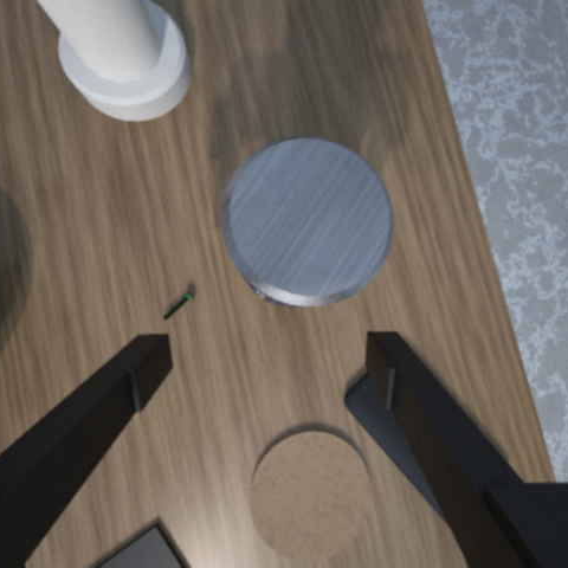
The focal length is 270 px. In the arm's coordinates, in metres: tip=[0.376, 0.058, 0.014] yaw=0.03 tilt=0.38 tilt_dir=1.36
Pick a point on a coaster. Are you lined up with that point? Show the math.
Coaster: at (309, 495)
Going straight down, the gripper lands at: (266, 332)
Offset right in the picture ~ 0.030 m
Offset up in the picture ~ -0.120 m
Picture right, in the arm's axes = (cos(yaw), sin(yaw)) = (cos(0.03), sin(0.03)) = (1.000, 0.030)
Picture up, in the arm's axes = (-sin(yaw), cos(yaw)) = (-0.030, 1.000)
Move = offset right * picture right + offset up * picture up = 0.030 * (1.000, 0.030) + (-0.120) * (-0.030, 1.000) = (0.034, -0.119) m
Goal = tip + move = (0.376, 0.058) + (0.034, -0.119) = (0.410, -0.061) m
Distance to move = sqrt(0.034**2 + (-0.119)**2) = 0.124 m
Lined up (within 0.02 m)? 0.124 >= 0.02, so no
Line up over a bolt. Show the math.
Bolt: at (179, 305)
Going straight down, the gripper lands at: (266, 332)
Offset right in the picture ~ -0.065 m
Offset up in the picture ~ 0.021 m
Picture right, in the arm's axes = (cos(yaw), sin(yaw)) = (cos(0.03), sin(0.03)) = (1.000, 0.030)
Picture up, in the arm's axes = (-sin(yaw), cos(yaw)) = (-0.030, 1.000)
Move = offset right * picture right + offset up * picture up = -0.065 * (1.000, 0.030) + 0.021 * (-0.030, 1.000) = (-0.066, 0.019) m
Goal = tip + move = (0.376, 0.058) + (-0.066, 0.019) = (0.310, 0.077) m
Distance to move = sqrt((-0.066)**2 + 0.019**2) = 0.069 m
Lined up already (within 0.02 m)? 0.069 >= 0.02, so no
